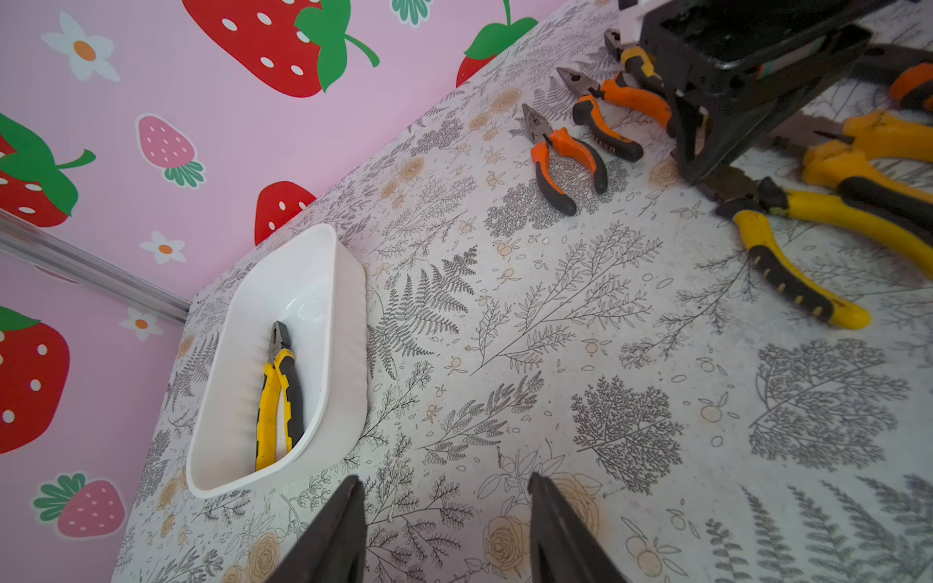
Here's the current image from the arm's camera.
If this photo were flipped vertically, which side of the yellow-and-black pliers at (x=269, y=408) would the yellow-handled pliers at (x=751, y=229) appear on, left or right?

right

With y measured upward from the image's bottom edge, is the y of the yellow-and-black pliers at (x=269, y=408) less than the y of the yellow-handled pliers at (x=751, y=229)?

yes

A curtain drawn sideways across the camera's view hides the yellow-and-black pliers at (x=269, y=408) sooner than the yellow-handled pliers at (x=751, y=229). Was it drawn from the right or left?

left

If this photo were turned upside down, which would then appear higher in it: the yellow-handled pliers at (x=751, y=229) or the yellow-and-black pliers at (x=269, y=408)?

the yellow-and-black pliers

